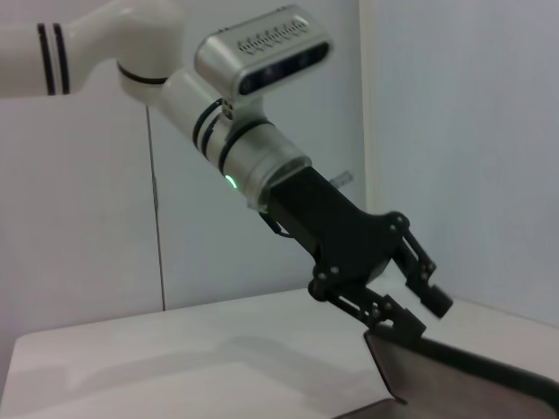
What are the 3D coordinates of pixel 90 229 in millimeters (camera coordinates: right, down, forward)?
(-259, 28, 752)

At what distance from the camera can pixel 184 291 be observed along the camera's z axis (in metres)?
0.832

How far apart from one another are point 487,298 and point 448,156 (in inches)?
7.94

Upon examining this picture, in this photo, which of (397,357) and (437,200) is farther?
(437,200)

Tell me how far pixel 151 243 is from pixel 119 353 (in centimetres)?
18.7

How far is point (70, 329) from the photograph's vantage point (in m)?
0.751

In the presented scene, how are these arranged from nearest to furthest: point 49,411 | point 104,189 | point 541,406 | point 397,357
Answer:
point 541,406 → point 397,357 → point 49,411 → point 104,189

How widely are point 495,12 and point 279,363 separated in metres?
0.491

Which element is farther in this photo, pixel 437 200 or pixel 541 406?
pixel 437 200

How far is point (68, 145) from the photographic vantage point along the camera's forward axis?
0.721 meters

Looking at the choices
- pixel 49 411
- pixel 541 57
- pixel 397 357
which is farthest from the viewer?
pixel 541 57

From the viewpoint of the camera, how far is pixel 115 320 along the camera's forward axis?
78.7 cm

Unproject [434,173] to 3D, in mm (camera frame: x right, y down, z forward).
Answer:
(227, -53, 792)

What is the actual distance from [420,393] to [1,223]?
567mm

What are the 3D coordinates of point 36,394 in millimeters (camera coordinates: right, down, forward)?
(-241, 183, 546)

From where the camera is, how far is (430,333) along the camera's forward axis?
2.146 ft

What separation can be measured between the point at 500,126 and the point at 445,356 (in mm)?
416

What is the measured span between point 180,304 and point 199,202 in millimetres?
160

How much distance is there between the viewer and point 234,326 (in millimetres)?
731

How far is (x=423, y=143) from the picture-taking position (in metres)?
0.804

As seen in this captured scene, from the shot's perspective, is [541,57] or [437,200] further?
[437,200]

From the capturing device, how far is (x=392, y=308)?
36.1 centimetres

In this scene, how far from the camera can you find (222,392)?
529mm
